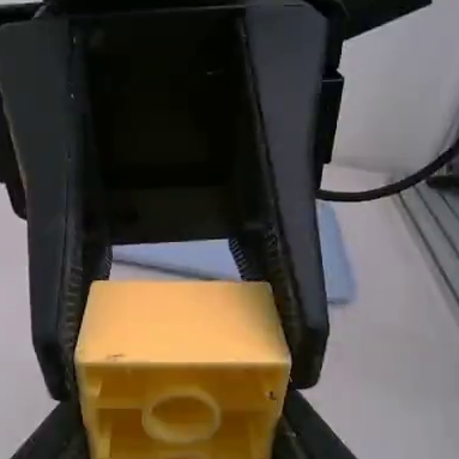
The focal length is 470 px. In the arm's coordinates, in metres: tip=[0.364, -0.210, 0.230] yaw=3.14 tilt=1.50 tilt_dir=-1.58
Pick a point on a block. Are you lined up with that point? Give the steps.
Block: pixel (183, 362)
Going straight down, the gripper lands at: (181, 402)
Offset right in the picture ≈ -0.002 m
Offset up in the picture ≈ -0.016 m (as if seen from straight overhead; perspective puts the point's pixel above the landing spot)
Picture right, in the arm's axes = (cos(yaw), sin(yaw)) = (cos(3.14), sin(3.14)) = (-1.000, 0.002)
Picture up, in the arm's axes = (-sin(yaw), cos(yaw)) = (-0.002, -1.000)
Move = offset right · picture right + offset up · picture up = -0.002 · (-1.000, 0.002) + (-0.016) · (-0.002, -1.000) = (0.002, 0.016) m
Goal = tip + move = (0.364, -0.210) + (0.002, 0.016) = (0.366, -0.194) m
Distance to move = √(0.002² + 0.016²) = 0.016 m
Lined up (within 0.02 m)? 0.016 < 0.02, so yes
